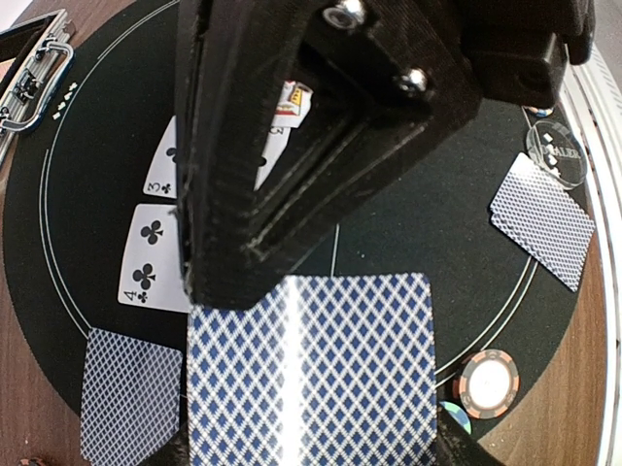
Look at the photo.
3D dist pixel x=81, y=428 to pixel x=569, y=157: 39.0 cm
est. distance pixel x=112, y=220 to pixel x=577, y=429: 34.3 cm
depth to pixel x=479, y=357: 15.6 cm
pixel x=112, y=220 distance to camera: 17.8 cm
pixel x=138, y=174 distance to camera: 18.8 cm
